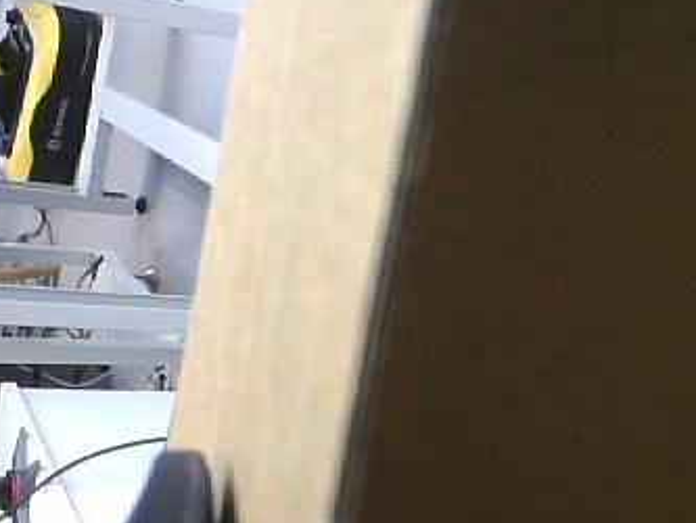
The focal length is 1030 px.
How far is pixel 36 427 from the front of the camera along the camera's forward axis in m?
1.91

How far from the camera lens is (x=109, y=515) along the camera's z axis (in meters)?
1.68

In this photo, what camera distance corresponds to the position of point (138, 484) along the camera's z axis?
1.81 metres

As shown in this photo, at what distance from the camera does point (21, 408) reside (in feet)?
6.51

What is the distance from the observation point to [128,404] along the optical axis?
84.25 inches

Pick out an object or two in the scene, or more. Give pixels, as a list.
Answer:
- box (613, 224)

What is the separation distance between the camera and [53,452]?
71.91 inches
